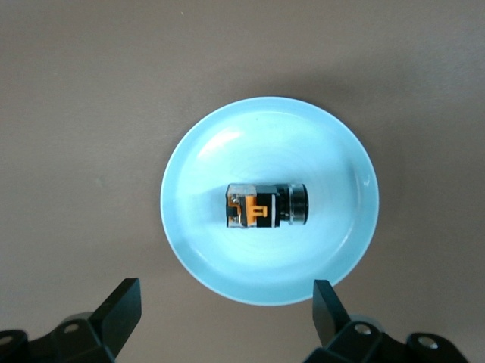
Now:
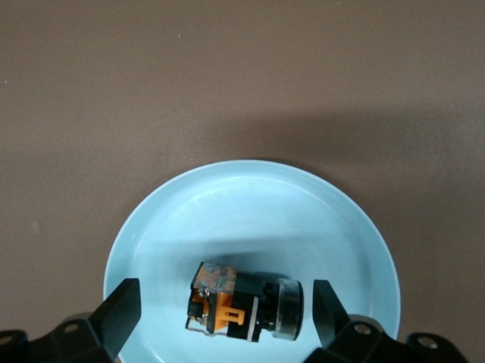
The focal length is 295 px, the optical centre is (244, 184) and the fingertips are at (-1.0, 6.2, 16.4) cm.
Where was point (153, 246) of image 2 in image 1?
[191, 180]
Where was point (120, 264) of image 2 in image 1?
[170, 197]
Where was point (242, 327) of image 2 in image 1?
[267, 218]
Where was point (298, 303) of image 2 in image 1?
[304, 197]
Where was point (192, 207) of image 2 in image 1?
[215, 144]
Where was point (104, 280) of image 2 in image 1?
[161, 210]
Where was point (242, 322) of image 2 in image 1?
[266, 214]
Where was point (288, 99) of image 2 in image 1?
[273, 48]
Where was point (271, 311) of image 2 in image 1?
[285, 205]
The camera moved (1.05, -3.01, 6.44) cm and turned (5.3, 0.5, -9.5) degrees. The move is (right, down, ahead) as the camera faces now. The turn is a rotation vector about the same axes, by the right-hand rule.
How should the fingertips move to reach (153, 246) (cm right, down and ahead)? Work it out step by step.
Match in image 1: (191, 180)
Lens distortion: small
Without the rotation = (191, 180) rotated by (-5.3, -0.5, 9.5) degrees = (187, 198)
Disparity in y = 198 − 246 = -48 px
Pixels from centre = 198 − 184 = 14 px
Depth = (focal length × move down − pixels from centre × move ahead) ÷ disparity = (295 × (-3.01) − 14 × 6.44) ÷ (-48) = (-887.95 − 90.16) ÷ (-48) = -978.11 ÷ (-48) = 20.4 cm
Right of the camera = (x − centre x) × depth ÷ focal length = (153 − 244) × 20.4 ÷ 295 = -6.3 cm
Down from the camera = (y − centre y) × depth ÷ focal length = (246 − 184) × 20.4 ÷ 295 = 4.3 cm
Offset = (right, down, depth) − fingertips = (-6.3, 4.3, 20.4) − (-1.0, 6.2, 16.4) = (-5.3, -1.9, 4.0) cm
Is that point where the fingertips would close? no
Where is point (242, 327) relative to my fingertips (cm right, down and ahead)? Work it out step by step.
Match in image 1: (267, 218)
Lens distortion: small
Without the rotation = (267, 218) rotated by (-5.3, -0.5, 9.5) degrees = (256, 249)
Disparity in y = 249 − 327 = -78 px
Pixels from centre = 249 − 184 = 65 px
Depth = (focal length × move down − pixels from centre × move ahead) ÷ disparity = (295 × (-3.01) − 65 × 6.44) ÷ (-78) = (-887.95 − 418.6) ÷ (-78) = -1306.55 ÷ (-78) = 16.8 cm
Right of the camera = (x − centre x) × depth ÷ focal length = (242 − 244) × 16.8 ÷ 295 = -0.1 cm
Down from the camera = (y − centre y) × depth ÷ focal length = (327 − 184) × 16.8 ÷ 295 = 8.1 cm
Offset = (right, down, depth) − fingertips = (-0.1, 8.1, 16.8) − (-1.0, 6.2, 16.4) = (0.9, 1.9, 0.4) cm
Is that point where the fingertips would close? no
